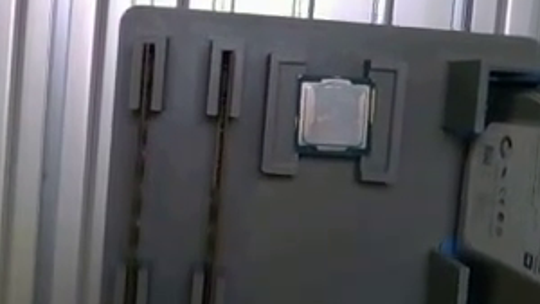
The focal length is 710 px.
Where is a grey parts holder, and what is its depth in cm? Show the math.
Pixel: (294, 240)
Edge pixels: (108, 202), (450, 232)
Size in pixels = sqrt((450 - 108)**2 + (232 - 202)**2) = 343 px
Real size ~ 16.7 cm
Distance = focal length * real size / size in pixels = 710 * 16.7 / 343 = 34.6 cm
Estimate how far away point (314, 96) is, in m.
0.332
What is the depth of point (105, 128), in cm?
34.8
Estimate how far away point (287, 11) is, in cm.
34.5
